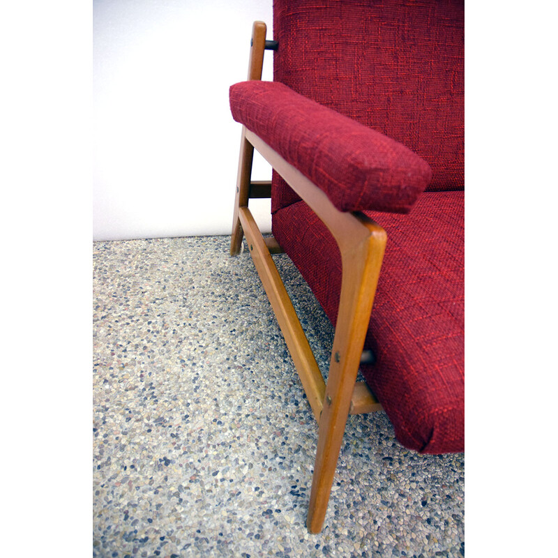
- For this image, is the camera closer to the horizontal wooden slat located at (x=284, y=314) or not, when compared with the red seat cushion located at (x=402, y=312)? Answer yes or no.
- No.
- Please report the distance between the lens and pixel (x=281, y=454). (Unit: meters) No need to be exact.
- It's roughly 1.09 m from the lens.
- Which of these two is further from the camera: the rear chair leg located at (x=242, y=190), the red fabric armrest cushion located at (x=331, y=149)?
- The rear chair leg sits farther back.
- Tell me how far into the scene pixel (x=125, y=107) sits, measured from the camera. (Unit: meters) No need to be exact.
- I'd say 1.68 m.
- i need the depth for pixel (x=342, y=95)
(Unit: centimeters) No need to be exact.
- About 118 cm.
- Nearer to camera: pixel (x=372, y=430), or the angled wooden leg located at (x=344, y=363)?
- The angled wooden leg located at (x=344, y=363) is closer.
